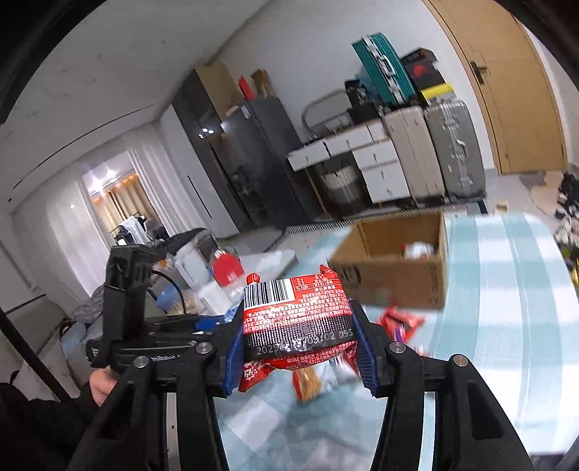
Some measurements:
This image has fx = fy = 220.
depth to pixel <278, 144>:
7 ft
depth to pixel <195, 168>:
10 ft
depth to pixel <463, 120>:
3 ft
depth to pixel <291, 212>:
8 ft
